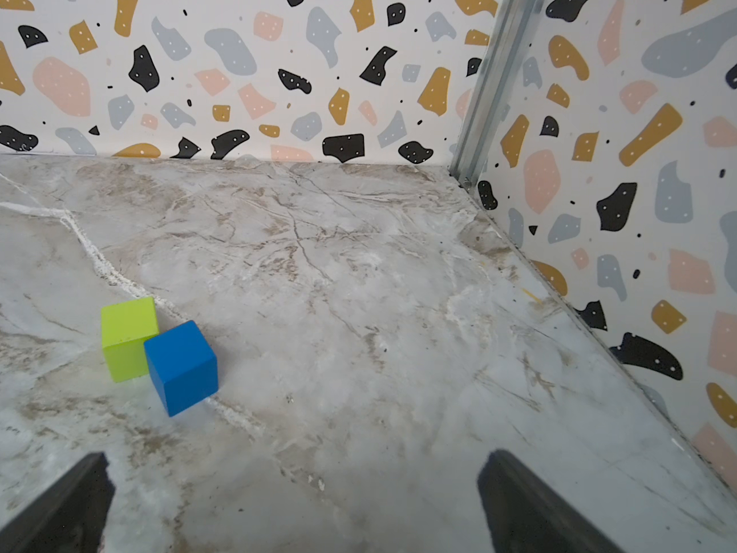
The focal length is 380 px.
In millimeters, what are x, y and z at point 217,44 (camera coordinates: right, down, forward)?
(-166, -238, 386)

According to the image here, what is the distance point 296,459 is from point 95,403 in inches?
4.46

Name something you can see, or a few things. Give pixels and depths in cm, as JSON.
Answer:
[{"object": "cubes", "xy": [161, 354], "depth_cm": 18.9}]

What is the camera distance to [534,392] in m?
0.269

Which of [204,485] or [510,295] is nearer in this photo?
[204,485]

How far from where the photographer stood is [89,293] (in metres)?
0.243

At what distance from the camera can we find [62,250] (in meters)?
0.265

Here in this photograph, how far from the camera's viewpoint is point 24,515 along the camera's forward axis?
6.4 centimetres

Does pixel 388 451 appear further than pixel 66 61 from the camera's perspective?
No

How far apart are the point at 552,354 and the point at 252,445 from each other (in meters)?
0.211

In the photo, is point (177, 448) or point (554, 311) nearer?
point (177, 448)

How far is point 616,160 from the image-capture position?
1.224 ft

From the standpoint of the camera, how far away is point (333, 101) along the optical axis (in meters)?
0.459

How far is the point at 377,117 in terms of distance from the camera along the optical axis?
0.486 m

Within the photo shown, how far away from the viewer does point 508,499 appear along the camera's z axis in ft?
0.306

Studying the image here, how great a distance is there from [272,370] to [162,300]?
0.312ft

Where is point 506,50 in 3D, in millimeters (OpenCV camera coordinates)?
(151, -239, 456)

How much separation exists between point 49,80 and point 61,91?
0.046 ft
